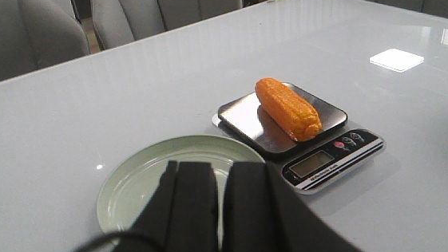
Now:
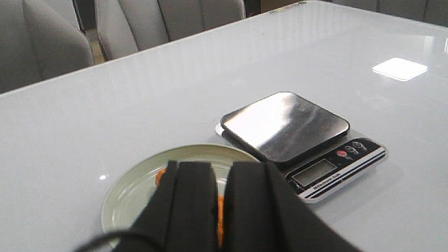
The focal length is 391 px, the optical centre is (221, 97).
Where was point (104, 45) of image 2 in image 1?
[99, 34]
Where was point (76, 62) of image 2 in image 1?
[71, 51]
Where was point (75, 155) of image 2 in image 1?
[70, 145]
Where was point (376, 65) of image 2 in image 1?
[373, 56]
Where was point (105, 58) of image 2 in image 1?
[101, 47]
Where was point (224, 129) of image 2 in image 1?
[220, 120]
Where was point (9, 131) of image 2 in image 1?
[4, 120]
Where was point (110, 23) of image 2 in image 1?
[106, 12]
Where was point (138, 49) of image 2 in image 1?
[134, 38]
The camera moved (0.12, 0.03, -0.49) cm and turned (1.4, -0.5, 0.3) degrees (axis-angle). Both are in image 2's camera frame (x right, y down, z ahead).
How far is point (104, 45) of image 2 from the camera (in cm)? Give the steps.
Same point in image 1: (99, 34)
Lens distortion: small
With the camera's turn undone = (99, 34) rotated by (-1.4, 0.5, -0.3) degrees = (103, 45)
Disparity in x = 103 - 104 = -1 px, too small to triangulate
Depth ~ 110.4 cm
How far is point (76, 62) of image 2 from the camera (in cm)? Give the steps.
Same point in image 1: (71, 51)
Lens distortion: small
With the camera's turn undone = (71, 51) rotated by (-1.4, 0.5, -0.3) degrees = (75, 62)
Disparity in x = 75 - 76 = -1 px, too small to triangulate
Depth ~ 106.7 cm
